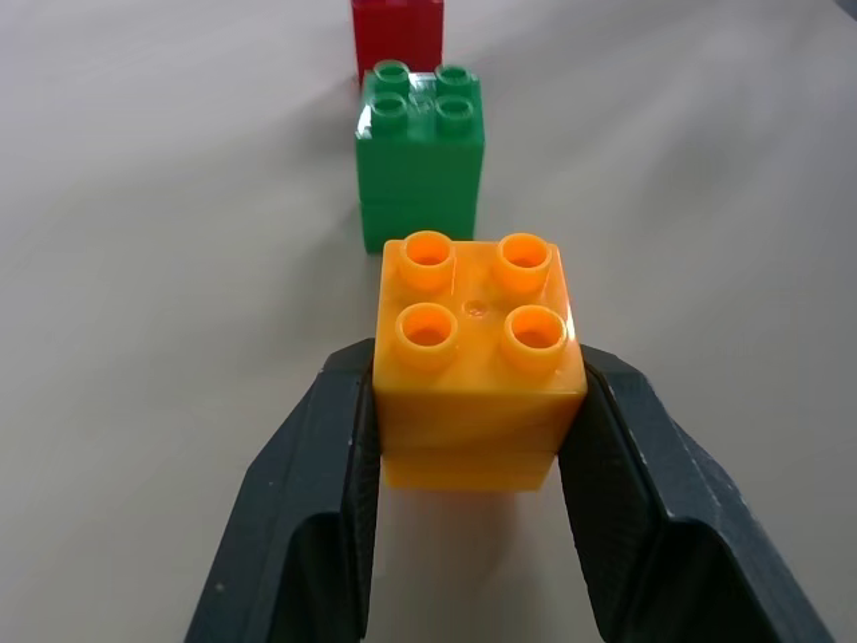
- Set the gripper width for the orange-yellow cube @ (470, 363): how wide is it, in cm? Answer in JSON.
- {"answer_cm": 3.1}
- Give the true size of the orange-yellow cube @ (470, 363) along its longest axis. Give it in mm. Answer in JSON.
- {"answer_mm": 46}
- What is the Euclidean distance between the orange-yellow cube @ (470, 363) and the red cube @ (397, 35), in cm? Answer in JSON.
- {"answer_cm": 15.2}
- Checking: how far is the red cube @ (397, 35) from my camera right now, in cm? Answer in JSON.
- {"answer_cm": 18.5}
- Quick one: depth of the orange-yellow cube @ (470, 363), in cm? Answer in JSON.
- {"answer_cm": 7.9}
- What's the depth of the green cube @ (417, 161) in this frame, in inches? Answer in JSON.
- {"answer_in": 5.1}
